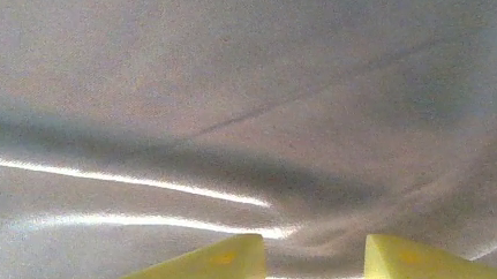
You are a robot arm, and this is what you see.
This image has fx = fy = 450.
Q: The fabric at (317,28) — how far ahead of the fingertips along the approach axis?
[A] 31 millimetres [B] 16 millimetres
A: A
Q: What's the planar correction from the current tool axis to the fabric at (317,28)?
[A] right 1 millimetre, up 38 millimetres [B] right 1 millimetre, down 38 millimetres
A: A
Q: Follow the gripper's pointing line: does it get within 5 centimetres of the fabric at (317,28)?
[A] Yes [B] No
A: A
